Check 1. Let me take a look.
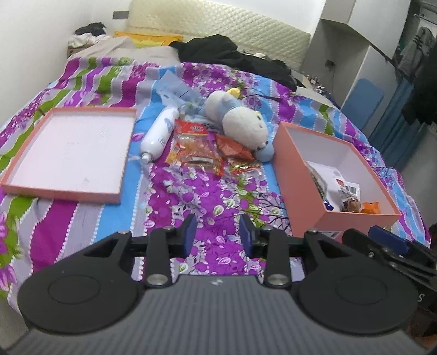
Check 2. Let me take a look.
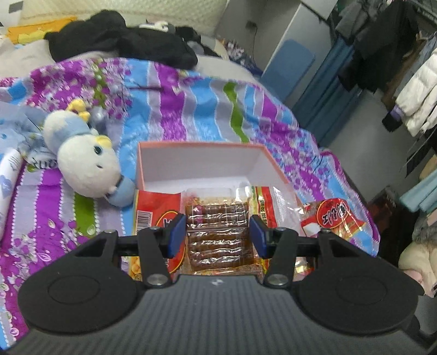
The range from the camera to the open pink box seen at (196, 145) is 16.8 inches.
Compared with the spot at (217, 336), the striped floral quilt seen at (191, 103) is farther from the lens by 22.9 inches.
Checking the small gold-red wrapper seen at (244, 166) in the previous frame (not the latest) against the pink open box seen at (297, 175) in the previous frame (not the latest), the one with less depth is the pink open box.
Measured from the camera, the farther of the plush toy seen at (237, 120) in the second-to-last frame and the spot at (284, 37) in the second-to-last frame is the spot at (284, 37) in the second-to-last frame.
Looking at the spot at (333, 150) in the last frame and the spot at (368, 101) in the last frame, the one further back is the spot at (333, 150) in the last frame.
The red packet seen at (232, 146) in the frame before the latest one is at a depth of 21.4 inches.
